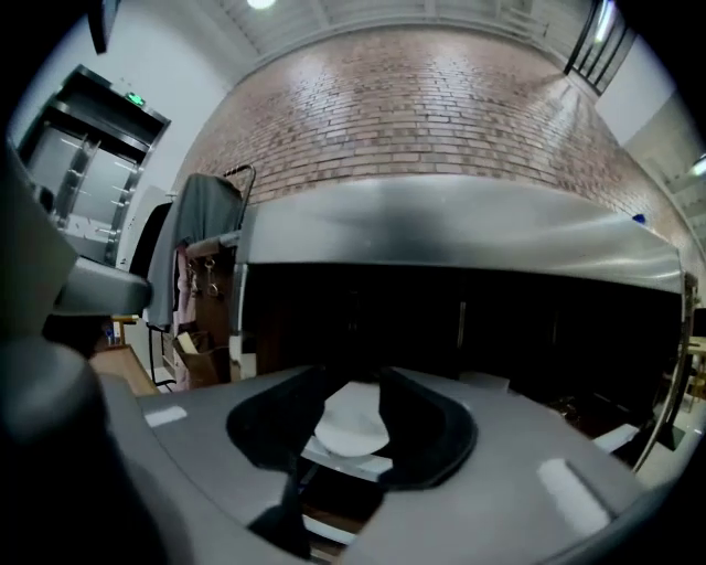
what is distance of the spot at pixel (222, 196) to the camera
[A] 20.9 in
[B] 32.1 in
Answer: [A]
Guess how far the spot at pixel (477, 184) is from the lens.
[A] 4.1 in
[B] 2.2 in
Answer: [A]
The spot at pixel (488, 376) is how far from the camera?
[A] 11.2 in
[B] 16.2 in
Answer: [A]
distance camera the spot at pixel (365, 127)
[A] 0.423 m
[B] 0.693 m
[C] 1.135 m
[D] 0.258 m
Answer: [B]
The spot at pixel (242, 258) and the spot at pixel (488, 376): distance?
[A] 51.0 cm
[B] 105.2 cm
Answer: [A]
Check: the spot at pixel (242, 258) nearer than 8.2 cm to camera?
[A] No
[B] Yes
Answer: [A]
